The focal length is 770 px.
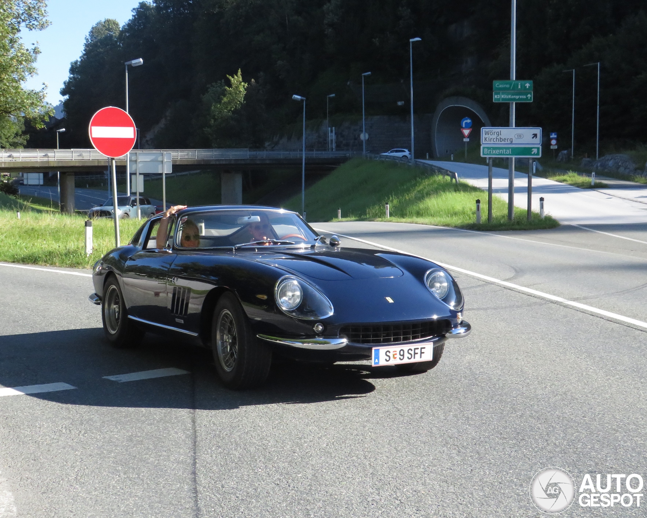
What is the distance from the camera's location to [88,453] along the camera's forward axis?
13.9 feet

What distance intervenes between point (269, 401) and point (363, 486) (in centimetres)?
166

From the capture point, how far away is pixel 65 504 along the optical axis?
11.6 ft

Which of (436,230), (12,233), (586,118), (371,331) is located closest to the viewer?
(371,331)

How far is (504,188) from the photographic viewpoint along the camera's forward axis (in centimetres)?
3925

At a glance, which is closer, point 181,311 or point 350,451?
point 350,451

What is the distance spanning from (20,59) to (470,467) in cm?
3291

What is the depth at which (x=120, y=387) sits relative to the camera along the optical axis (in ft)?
18.7

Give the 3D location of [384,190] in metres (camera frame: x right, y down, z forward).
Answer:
(3.82, -4.30, 48.56)

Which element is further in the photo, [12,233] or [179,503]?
[12,233]

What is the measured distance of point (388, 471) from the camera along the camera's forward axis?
389 centimetres

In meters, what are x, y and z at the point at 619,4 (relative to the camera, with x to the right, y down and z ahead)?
(26.91, -23.13, 69.94)

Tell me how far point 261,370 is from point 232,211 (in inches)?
73.5

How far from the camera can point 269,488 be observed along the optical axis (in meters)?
3.68

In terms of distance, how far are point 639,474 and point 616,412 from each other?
113cm

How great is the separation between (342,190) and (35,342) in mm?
50757

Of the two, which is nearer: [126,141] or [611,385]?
[611,385]

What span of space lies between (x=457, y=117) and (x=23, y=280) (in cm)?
6762

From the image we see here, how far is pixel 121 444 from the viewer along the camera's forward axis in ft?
14.4

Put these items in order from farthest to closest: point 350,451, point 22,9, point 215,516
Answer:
point 22,9 → point 350,451 → point 215,516

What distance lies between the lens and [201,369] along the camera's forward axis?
20.6 feet

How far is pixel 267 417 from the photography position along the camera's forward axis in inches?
192

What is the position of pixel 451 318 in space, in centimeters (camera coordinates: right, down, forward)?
(92, 43, 552)
